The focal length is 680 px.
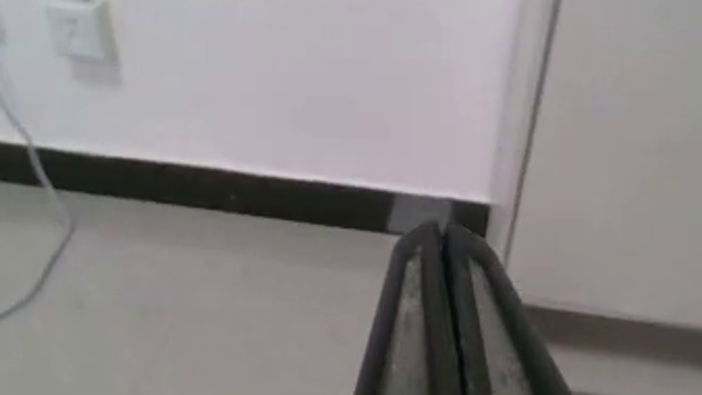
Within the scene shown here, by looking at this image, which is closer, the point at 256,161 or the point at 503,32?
the point at 503,32

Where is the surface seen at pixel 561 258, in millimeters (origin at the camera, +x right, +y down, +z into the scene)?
(223, 66, 715)

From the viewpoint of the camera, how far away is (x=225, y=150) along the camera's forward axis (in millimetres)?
1064

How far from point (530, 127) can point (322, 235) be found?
494 mm

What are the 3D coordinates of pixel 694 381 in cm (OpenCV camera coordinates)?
(43.8, 23.4, 83.1)

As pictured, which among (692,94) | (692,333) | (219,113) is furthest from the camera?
(219,113)

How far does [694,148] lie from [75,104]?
2.834 ft

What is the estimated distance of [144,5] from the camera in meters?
0.971

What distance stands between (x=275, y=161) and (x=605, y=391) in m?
0.578

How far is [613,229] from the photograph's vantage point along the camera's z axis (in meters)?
0.684

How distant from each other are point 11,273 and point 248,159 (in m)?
0.377

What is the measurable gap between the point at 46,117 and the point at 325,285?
1.670 feet

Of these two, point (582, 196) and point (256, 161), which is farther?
point (256, 161)

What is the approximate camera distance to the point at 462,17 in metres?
0.900

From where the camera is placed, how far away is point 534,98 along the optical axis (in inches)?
24.64

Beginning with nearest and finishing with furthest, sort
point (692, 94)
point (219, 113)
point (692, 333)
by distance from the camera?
point (692, 94), point (692, 333), point (219, 113)

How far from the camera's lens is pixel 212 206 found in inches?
43.63

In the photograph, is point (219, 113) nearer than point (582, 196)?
No

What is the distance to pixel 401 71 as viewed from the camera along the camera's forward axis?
0.951 metres

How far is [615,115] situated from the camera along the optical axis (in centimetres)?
62.0

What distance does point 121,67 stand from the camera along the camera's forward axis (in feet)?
3.360

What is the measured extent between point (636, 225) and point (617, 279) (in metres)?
0.072

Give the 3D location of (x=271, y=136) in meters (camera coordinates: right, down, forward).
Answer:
(-0.122, -0.088, 1.038)
